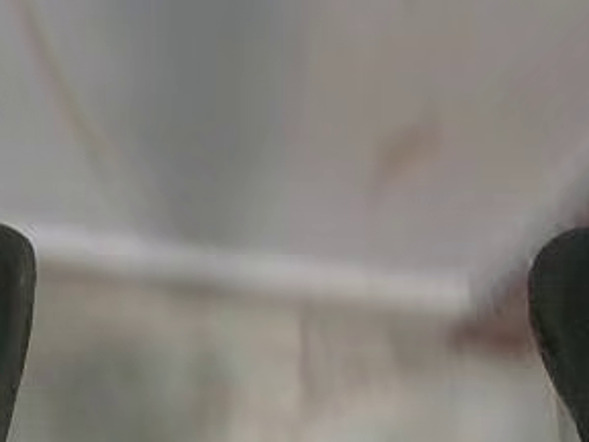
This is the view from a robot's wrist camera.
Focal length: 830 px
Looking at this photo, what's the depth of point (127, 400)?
~68.3 centimeters

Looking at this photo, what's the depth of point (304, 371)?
~70.8 centimeters

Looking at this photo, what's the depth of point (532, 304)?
~10.5 centimeters

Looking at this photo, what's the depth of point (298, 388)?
~70.3 centimeters

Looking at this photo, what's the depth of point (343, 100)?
~41.0 centimeters

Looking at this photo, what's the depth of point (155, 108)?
~43.4 centimeters

